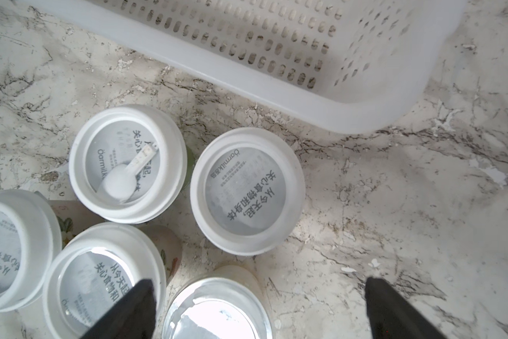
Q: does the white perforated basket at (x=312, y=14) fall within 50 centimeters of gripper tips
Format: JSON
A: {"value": true}
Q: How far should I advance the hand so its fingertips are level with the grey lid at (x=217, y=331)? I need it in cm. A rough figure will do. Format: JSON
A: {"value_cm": 3}
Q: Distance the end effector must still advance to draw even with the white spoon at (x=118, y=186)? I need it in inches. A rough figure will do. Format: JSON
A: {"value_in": 3}
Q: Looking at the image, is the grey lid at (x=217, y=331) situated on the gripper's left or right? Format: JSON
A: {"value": "left"}
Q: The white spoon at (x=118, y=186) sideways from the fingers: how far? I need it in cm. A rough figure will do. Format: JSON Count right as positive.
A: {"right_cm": -9}
